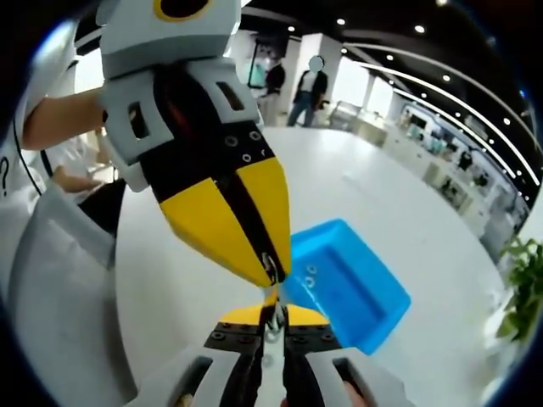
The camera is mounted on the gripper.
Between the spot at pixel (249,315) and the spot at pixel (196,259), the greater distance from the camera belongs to the spot at pixel (196,259).
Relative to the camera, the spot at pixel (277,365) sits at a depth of 15.0 cm.
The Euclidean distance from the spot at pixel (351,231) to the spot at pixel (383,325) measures 14.5 cm.
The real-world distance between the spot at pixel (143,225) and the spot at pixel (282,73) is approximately 239.1 cm.
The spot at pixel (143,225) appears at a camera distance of 26.1 cm.
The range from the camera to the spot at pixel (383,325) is 16.4 cm.
